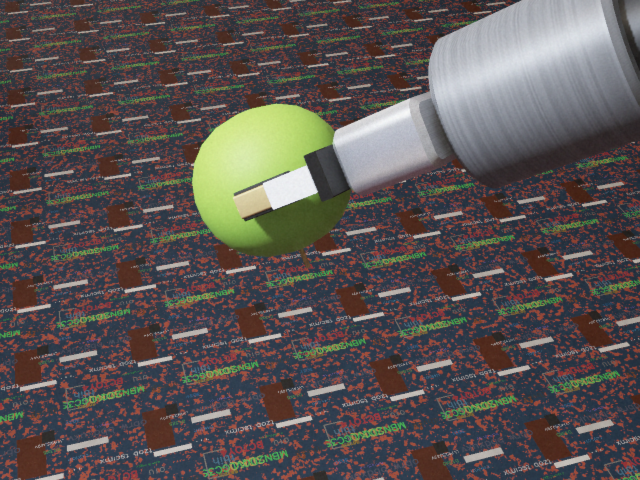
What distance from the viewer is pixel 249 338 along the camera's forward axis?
5.769ft

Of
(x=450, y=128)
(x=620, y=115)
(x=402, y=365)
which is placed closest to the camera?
(x=620, y=115)

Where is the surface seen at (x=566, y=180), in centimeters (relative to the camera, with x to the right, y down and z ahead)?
(64.4, -15.6, 221.5)

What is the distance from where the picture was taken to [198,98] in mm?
2541

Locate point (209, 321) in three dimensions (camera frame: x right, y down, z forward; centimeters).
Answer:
(-23.4, 17.3, 179.7)

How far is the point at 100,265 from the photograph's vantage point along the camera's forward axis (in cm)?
193.7

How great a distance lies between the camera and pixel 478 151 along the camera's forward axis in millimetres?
322

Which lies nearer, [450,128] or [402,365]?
[450,128]

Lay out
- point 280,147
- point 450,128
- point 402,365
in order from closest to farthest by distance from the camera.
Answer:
point 450,128 → point 280,147 → point 402,365

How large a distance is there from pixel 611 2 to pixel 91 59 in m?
2.633

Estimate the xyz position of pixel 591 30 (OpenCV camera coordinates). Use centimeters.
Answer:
(9.3, -7.2, 28.9)

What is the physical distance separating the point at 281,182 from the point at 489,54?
0.093 meters

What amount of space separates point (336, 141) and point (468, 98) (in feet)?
0.176

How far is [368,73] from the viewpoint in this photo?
267.1 cm

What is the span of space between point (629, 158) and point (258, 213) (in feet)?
6.993

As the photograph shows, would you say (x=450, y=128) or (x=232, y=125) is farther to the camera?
(x=232, y=125)

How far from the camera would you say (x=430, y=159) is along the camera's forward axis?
31.6cm

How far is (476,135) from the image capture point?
31.8 centimetres

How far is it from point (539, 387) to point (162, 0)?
6.933ft

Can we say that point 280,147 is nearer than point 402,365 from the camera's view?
Yes

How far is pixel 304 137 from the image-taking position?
1.234 feet

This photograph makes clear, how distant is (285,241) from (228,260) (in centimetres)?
158.3

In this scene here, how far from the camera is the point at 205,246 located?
199.3 centimetres
